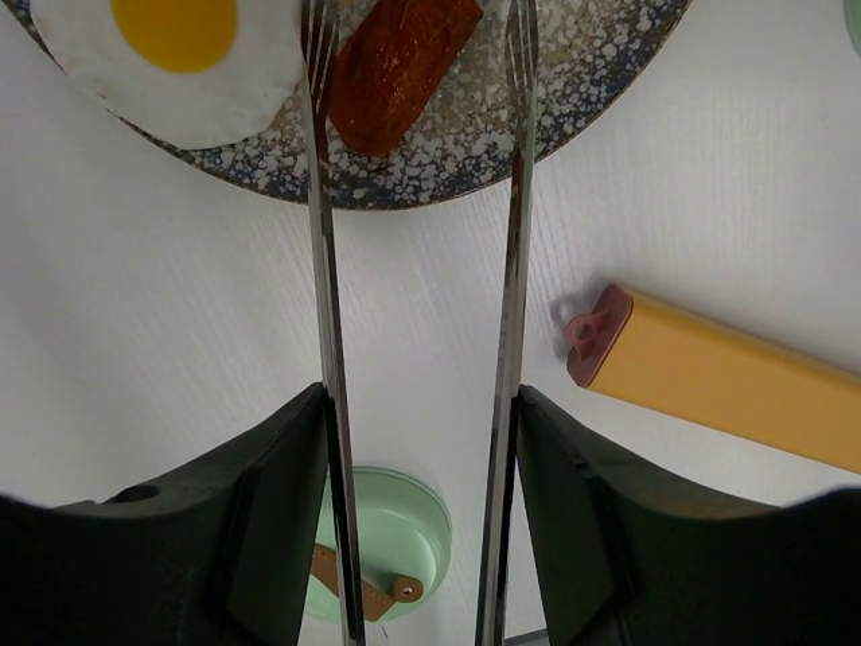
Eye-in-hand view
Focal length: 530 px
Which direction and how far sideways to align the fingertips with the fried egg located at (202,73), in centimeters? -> left: 8.2 centimeters
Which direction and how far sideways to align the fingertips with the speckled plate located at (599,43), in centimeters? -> right: 6.6 centimeters
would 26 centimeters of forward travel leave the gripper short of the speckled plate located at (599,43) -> no
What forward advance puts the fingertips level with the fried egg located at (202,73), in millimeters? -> about 109 millimeters
